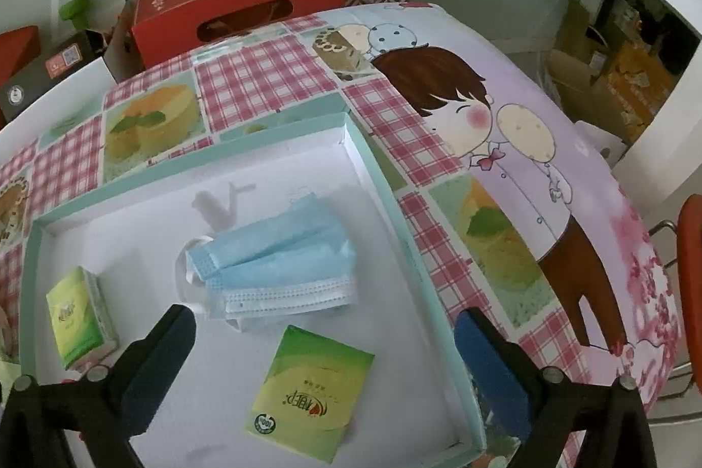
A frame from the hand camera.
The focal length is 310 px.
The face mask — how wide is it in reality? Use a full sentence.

For the face mask, the width is 56 mm.

